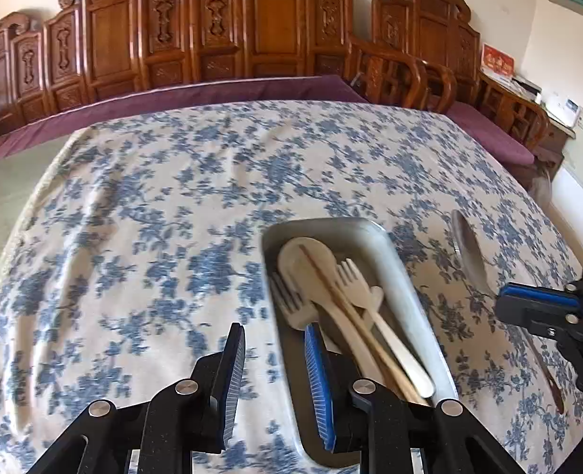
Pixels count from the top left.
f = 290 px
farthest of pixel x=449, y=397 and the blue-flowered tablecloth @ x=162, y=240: The blue-flowered tablecloth @ x=162, y=240
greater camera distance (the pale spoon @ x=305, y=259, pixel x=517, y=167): Pixel x=517, y=167
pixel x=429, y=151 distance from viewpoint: 54 cm
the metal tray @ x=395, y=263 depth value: 26 cm
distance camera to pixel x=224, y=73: 109 cm
